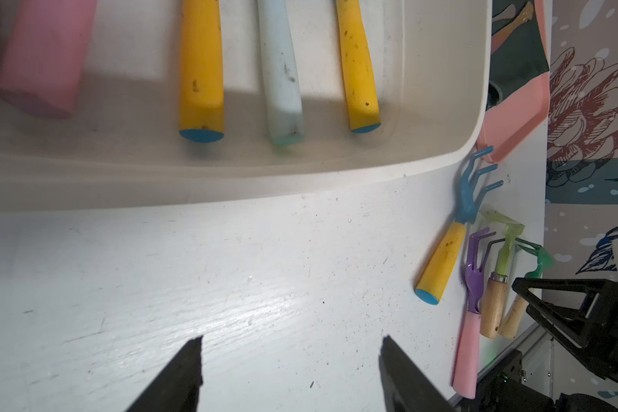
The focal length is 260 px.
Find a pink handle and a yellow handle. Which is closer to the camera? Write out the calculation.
Pink handle: at (466, 362), depth ≈ 34.6 cm
Yellow handle: at (435, 276), depth ≈ 28.9 cm
Comparison: 28.9 < 34.6
Closer: yellow handle
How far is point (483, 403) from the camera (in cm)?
38.8
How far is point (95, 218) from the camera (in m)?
0.140
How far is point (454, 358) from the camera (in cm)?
35.7
